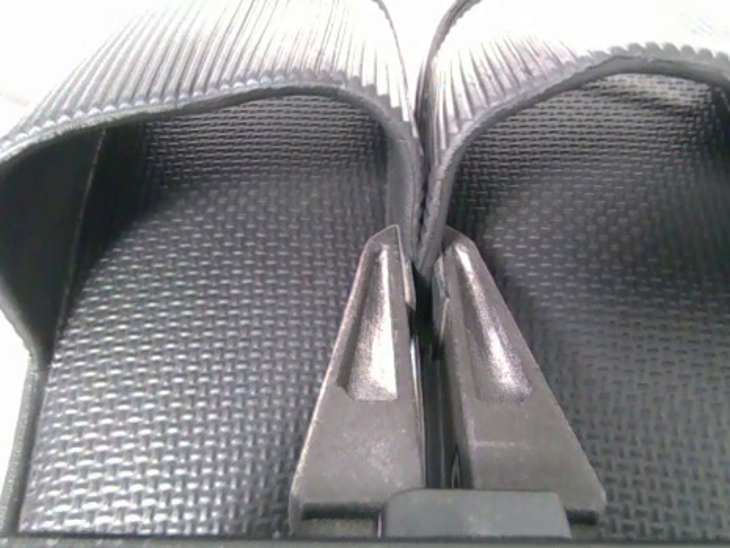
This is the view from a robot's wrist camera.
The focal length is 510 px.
[request] I want to know how far the black slippers seen at column 197, row 272 is from the camera. [inches]
(Use n/a if it's out of view.)
[reply] That's 8.0 inches.
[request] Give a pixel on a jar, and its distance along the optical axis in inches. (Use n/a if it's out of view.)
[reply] n/a
